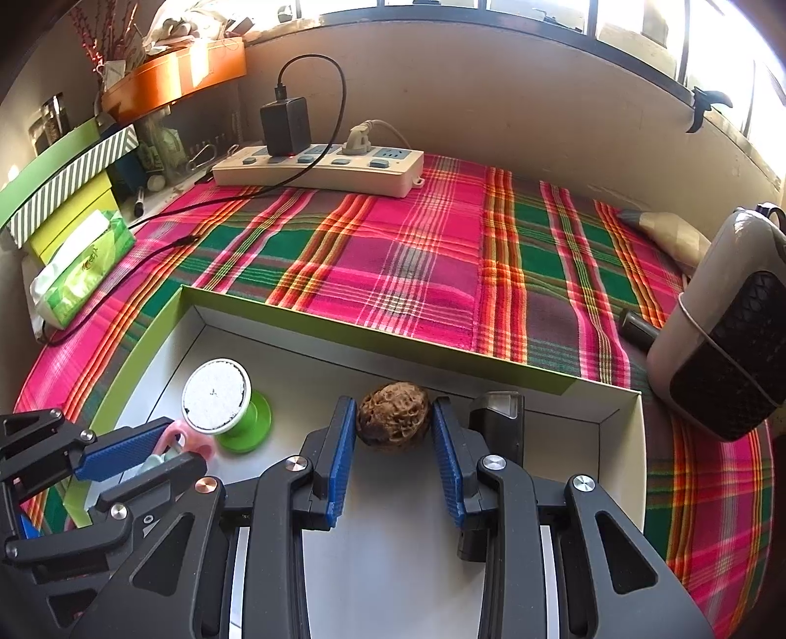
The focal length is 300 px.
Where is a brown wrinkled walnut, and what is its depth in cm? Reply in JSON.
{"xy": [394, 416], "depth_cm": 10.5}
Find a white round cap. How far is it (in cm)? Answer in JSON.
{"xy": [216, 393], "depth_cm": 10.4}
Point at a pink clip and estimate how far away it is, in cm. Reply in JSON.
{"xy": [195, 442], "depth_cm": 10.7}
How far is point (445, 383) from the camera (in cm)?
13.0
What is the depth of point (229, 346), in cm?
15.5
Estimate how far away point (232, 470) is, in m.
0.11
